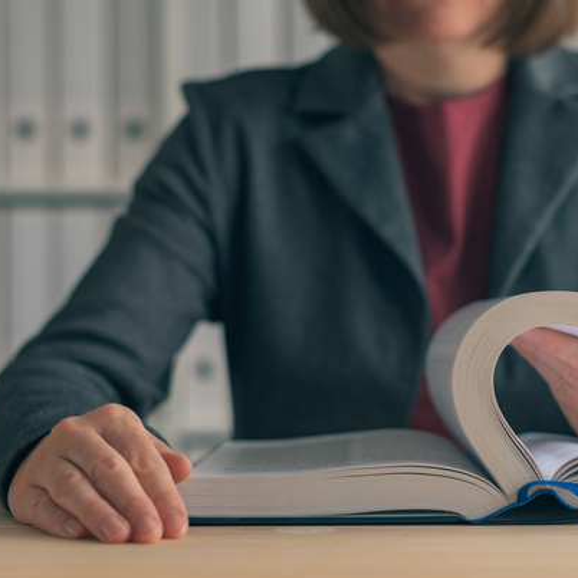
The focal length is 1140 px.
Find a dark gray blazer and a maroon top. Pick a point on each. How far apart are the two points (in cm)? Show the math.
Dark gray blazer: pixel (355, 271), depth: about 97.7 cm
Maroon top: pixel (452, 200), depth: about 100.6 cm
Gap across the image: about 10.5 cm
Depth gap = 100.6 - 97.7 = 2.9 cm
Total distance = sqrt(gap across the image^2 + depth gap^2) = sqrt(10.5^2 + 2.9^2) = 10.9 cm
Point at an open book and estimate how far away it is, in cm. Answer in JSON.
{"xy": [506, 453], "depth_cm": 64.5}
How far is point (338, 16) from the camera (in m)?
1.02
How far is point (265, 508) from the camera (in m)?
0.64
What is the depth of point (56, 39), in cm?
140.7
